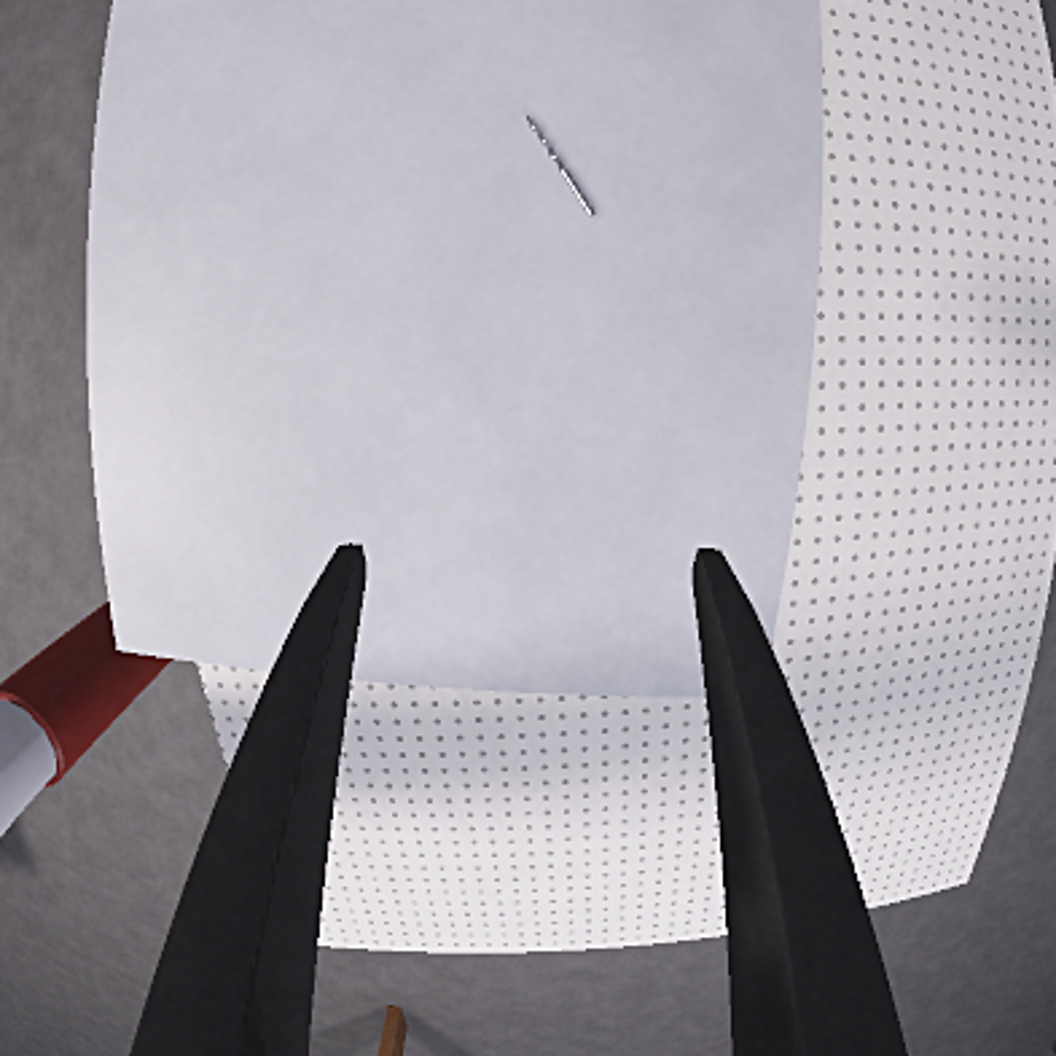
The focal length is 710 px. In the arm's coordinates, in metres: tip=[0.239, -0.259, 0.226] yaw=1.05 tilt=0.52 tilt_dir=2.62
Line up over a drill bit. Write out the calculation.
Drill bit: pixel (562, 170)
Spot straight below the gripper: (531, 407)
Gap right in the image: about 0.015 m
Gap up in the image: about 0.130 m
Image right, in the arm's axes = (cos(yaw), sin(yaw)) = (cos(1.05), sin(1.05)) = (0.498, 0.867)
Image up, in the arm's axes = (-sin(yaw), cos(yaw)) = (-0.867, 0.498)
Move = gap right * image right + gap up * image up = 0.015 * (0.498, 0.867) + 0.130 * (-0.867, 0.498) = (-0.105, 0.078) m
Goal = tip + move = (0.239, -0.259) + (-0.105, 0.078) = (0.134, -0.181) m
Length of the move = sqrt((-0.105)^2 + 0.078^2) = 0.131 m
Lined up already (within 0.02 m)? 0.131 >= 0.02, so no
